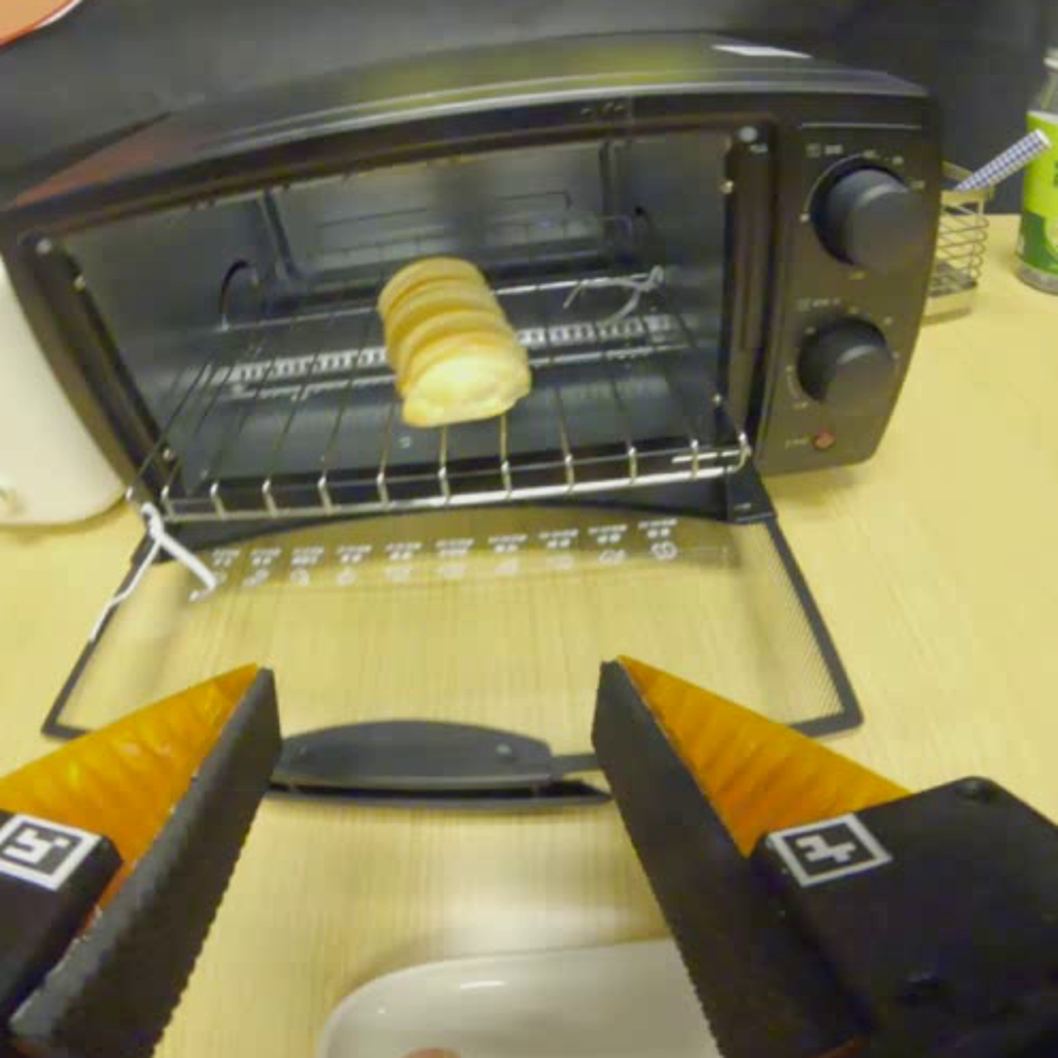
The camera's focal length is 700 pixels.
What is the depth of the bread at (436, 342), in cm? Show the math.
Physical size: about 4.6 cm
Edge pixels: (387, 352), (513, 327)
Size in the image = sqrt((513 - 387)^2 + (352 - 327)^2) = 128 px
Depth = focal length * physical size / size in the image = 700 * 4.6 / 128 = 25.2 cm
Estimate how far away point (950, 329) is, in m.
0.345
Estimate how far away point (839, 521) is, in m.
0.251
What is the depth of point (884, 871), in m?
0.054
